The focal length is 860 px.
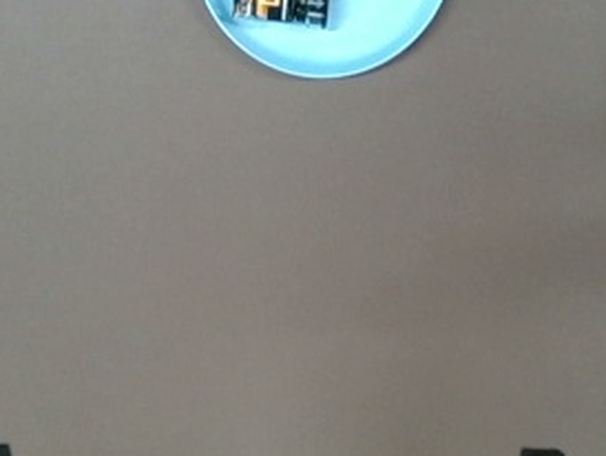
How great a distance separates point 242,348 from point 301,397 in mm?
62

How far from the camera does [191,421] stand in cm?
70.8

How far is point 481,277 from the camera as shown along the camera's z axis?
65.9 centimetres

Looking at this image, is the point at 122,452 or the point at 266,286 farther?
the point at 122,452

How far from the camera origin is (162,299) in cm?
68.5

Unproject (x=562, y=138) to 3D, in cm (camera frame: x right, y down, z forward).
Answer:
(19.2, -6.7, 62.8)

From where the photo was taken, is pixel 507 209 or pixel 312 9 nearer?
pixel 312 9

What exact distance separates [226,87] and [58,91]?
130mm

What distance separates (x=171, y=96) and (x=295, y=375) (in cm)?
24.0

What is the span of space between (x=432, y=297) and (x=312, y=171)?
0.441ft

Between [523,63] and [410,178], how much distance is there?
0.388 ft

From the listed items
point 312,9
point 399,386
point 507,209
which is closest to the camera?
point 312,9

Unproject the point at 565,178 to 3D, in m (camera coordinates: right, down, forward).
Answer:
(0.196, -0.037, 0.635)

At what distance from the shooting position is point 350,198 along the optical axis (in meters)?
0.65

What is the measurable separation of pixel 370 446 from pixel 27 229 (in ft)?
1.06

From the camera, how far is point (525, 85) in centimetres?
62.1

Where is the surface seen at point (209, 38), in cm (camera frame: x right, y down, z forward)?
(-7.0, -14.1, 63.2)

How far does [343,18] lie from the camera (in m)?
0.61

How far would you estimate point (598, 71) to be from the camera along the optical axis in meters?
0.61

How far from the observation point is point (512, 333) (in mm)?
668

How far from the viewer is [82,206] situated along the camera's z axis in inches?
26.44

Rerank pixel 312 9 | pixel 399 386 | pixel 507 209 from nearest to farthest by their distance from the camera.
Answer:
pixel 312 9 < pixel 507 209 < pixel 399 386

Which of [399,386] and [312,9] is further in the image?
[399,386]
